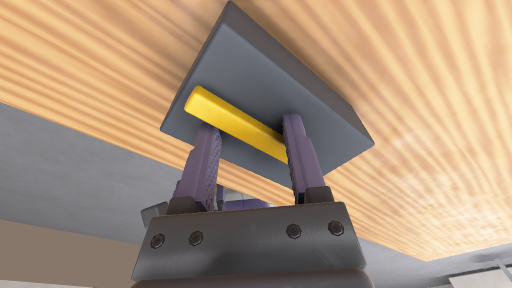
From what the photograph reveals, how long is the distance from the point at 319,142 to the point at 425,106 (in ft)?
0.40

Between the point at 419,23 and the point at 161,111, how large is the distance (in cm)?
20.6

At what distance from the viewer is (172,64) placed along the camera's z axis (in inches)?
5.89

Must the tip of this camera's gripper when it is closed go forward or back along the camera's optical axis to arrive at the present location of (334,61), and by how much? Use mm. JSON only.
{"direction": "forward", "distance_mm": 21}

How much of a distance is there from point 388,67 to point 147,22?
0.18 meters

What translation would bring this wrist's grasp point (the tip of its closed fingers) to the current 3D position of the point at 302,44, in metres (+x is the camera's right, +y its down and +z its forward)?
(0.036, -0.060, 0.012)

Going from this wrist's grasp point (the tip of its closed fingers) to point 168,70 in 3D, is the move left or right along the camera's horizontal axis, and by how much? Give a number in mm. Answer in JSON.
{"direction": "left", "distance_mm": 63}

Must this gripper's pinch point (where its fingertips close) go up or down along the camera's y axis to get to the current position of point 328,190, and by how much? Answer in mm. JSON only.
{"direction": "down", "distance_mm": 29}

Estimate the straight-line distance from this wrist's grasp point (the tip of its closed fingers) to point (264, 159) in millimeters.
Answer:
33

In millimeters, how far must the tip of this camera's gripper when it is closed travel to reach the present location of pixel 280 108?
23

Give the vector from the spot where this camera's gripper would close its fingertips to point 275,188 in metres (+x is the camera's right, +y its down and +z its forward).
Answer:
(0.030, 0.071, 0.144)

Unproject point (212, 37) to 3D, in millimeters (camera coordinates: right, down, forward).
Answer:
(-20, -49, 92)

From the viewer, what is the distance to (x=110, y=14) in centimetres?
12.6

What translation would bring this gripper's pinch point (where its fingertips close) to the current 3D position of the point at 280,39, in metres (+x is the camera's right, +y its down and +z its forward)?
(0.020, -0.062, 0.009)

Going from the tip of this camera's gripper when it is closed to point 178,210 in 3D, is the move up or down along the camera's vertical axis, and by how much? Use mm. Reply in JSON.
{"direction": "down", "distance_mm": 37}

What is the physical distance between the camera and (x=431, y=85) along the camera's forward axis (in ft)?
0.55

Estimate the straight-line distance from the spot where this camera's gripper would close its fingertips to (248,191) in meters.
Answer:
0.17

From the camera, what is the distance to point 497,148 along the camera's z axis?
0.743ft

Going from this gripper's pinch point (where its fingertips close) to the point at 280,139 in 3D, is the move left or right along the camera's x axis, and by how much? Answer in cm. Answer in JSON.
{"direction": "right", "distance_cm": 1.9}

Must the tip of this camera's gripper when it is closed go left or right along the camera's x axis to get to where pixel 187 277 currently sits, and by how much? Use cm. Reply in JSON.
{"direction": "left", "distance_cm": 1.7}
